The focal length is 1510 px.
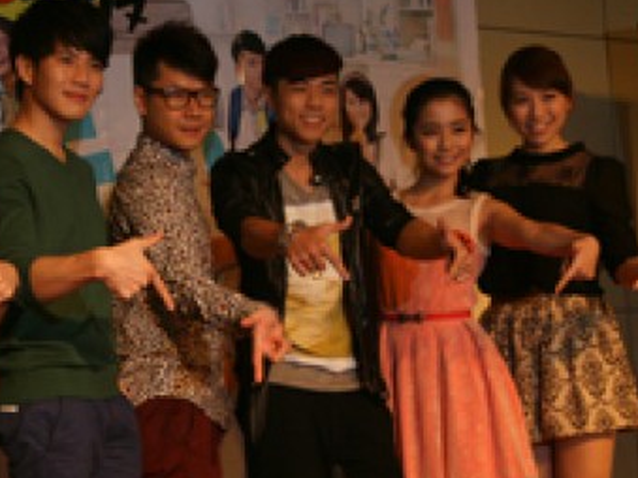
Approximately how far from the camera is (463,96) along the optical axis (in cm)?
374

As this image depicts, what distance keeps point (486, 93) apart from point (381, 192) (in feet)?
4.62

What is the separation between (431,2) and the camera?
469 centimetres

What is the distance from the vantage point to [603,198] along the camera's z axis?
3823mm

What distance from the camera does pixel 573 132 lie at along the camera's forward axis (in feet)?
16.7

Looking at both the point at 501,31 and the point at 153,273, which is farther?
the point at 501,31

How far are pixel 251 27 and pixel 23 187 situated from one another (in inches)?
60.7

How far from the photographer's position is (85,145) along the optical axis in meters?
3.98

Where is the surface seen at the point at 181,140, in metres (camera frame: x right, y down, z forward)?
(-0.29, -0.21, 3.19)

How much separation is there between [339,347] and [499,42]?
1858 millimetres

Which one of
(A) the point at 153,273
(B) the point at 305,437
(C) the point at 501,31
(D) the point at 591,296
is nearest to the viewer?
(A) the point at 153,273

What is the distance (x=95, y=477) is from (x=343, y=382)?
657 millimetres

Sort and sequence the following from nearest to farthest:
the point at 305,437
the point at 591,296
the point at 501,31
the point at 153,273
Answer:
the point at 153,273
the point at 305,437
the point at 591,296
the point at 501,31

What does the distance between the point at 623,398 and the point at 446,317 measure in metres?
0.49

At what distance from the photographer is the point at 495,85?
15.9ft

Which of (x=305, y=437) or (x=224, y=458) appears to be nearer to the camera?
(x=305, y=437)

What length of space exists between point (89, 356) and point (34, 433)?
19 cm

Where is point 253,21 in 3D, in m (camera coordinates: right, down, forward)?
(-0.19, -0.62, 4.32)

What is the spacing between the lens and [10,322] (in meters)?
2.89

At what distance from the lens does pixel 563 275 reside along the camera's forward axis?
3603 millimetres

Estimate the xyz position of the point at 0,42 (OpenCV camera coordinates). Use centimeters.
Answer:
(-82, -51, 387)

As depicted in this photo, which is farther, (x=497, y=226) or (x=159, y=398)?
(x=497, y=226)

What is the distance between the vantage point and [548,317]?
150 inches
